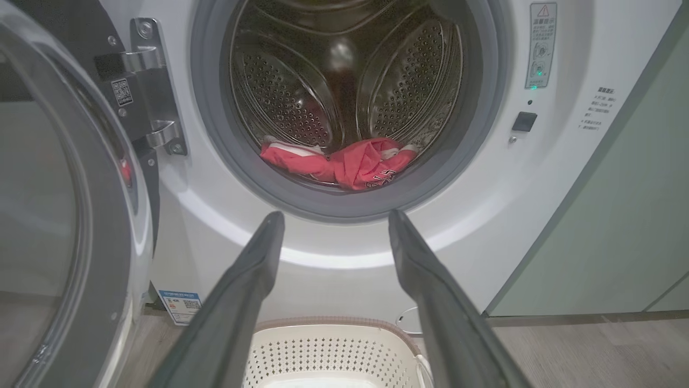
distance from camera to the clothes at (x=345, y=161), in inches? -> ~16.9 in.
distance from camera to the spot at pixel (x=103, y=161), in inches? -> ~6.0 in.
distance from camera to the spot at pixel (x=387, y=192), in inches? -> ~15.5 in.
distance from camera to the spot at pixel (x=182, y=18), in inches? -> ~9.7 in.
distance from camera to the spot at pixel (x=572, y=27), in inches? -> ~9.8 in.
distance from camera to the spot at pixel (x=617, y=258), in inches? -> ~18.5 in.
